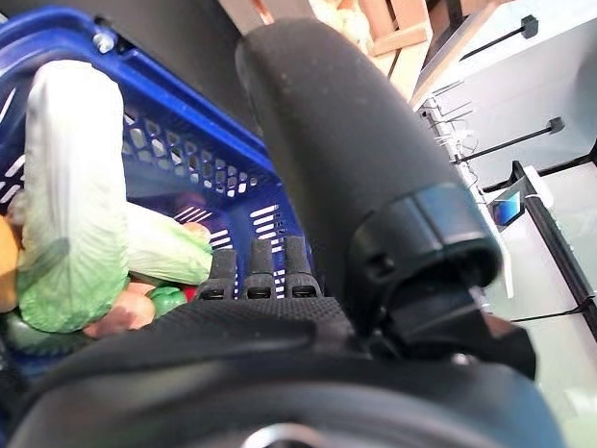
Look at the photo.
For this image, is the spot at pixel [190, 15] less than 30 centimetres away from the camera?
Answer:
no
